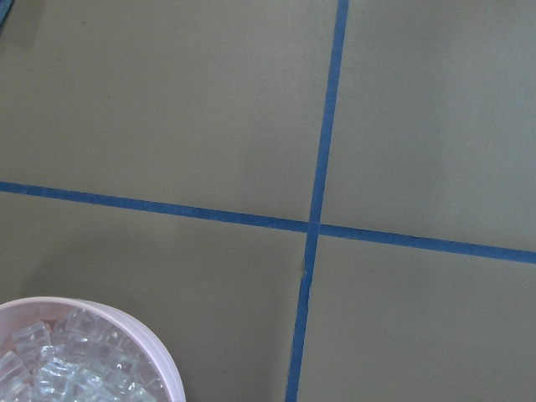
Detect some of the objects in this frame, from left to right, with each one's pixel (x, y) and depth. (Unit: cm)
- pink bowl: [19, 313]; 29.8 cm
- clear plastic cube: [28, 341]; 32.3 cm

